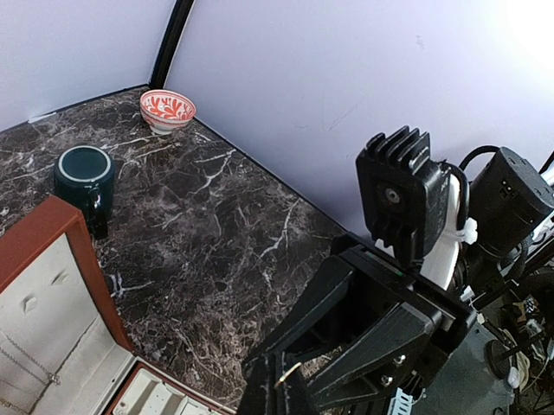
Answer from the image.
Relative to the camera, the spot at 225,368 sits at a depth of 318 mm.
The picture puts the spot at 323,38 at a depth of 515 mm.
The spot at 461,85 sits 436 mm from the camera.
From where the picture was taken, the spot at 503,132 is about 433 mm away.
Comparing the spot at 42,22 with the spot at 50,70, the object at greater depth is the spot at 50,70.
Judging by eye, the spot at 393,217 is 118 mm from the camera.
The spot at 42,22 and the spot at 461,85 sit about 750 mm from each other.
